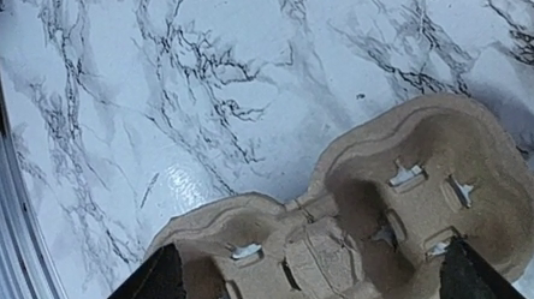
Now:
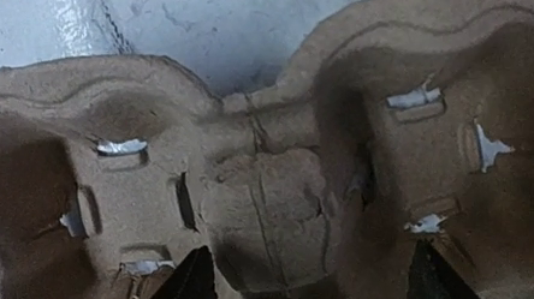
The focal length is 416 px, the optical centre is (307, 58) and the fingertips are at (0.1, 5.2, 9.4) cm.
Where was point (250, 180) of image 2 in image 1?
[303, 237]
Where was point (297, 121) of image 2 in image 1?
[326, 206]
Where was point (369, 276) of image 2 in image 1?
[403, 288]
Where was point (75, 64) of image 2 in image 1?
[210, 206]
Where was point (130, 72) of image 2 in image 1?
[238, 203]
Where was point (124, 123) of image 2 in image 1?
[243, 233]
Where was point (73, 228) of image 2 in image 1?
out of view
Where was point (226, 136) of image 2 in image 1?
[294, 223]
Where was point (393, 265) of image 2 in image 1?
[422, 280]
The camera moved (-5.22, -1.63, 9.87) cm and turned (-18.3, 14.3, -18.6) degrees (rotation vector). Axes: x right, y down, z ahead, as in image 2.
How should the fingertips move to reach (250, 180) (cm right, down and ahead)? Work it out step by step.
Same point in image 1: (303, 237)
Lens distortion: too large to triangulate
Depth by eye ≈ 9.2 cm
Right of the camera = (x - centre x) · depth / focal length = (250 - 307) · 9.2 / 416 = -1.3 cm
Down from the camera = (y - centre y) · depth / focal length = (180 - 58) · 9.2 / 416 = 2.7 cm
Offset = (right, down, depth) - fingertips = (-1.3, 2.7, 9.2) - (0.1, 5.2, 9.4) = (-1.4, -2.5, -0.2) cm
Between the fingers? no
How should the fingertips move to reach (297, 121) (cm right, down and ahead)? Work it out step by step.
Same point in image 1: (326, 206)
Lens distortion: small
Corrected for the turn = (326, 206) rotated by (18.3, -14.3, 18.6) degrees = (198, 53)
Disparity in x = 198 - 297 = -99 px
Pixels from centre = 198 - 307 = -109 px
Depth = (focal length · move right - pixels from centre · move ahead) / disparity = (416 · (-5.22) - (-109) · 9.87) / (-99) = (-2171.52 - (-1075.83)) / (-99) = -1095.69 / (-99) = 11.1 cm
Right of the camera = (x - centre x) · depth / focal length = (297 - 307) · 11.1 / 416 = -0.3 cm
Down from the camera = (y - centre y) · depth / focal length = (121 - 58) · 11.1 / 416 = 1.7 cm
Offset = (right, down, depth) - fingertips = (-0.3, 1.7, 11.1) - (0.1, 5.2, 9.4) = (-0.4, -3.5, 1.7) cm
Between the fingers? no
